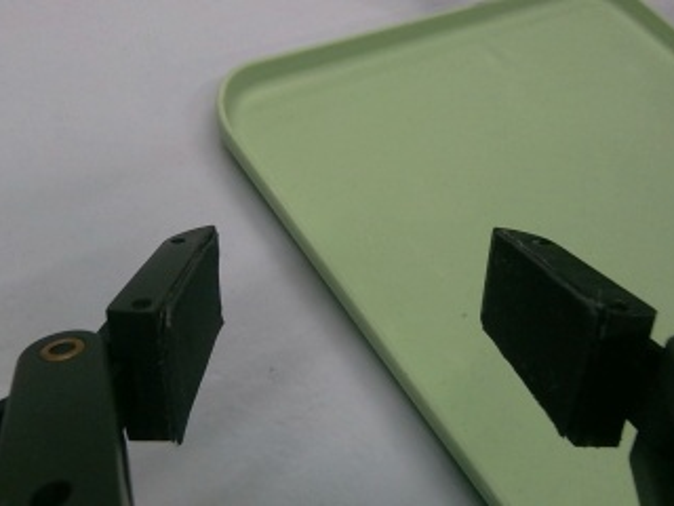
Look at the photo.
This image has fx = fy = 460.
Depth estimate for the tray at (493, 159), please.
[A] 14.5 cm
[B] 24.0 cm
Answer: B
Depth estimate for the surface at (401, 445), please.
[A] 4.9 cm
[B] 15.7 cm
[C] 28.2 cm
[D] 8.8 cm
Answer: B
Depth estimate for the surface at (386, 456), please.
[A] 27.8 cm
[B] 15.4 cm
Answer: B
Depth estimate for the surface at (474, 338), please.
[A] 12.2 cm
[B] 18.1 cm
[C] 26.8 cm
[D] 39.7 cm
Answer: B
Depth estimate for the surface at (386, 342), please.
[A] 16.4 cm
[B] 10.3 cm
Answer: A
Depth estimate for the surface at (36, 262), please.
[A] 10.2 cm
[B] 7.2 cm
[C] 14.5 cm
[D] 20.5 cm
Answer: C
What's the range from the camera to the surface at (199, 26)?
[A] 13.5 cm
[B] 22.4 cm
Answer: B
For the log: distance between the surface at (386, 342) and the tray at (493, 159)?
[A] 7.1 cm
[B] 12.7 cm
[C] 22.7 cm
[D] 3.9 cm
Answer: B
